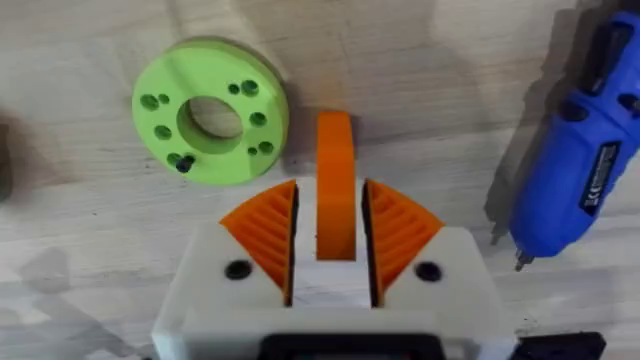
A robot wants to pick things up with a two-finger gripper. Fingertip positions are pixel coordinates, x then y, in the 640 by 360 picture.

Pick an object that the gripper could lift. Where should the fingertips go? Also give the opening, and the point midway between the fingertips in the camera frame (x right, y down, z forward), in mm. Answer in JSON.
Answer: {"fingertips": [[128, 60], [213, 109]], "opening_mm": 52, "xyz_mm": [-90, -52, 215]}

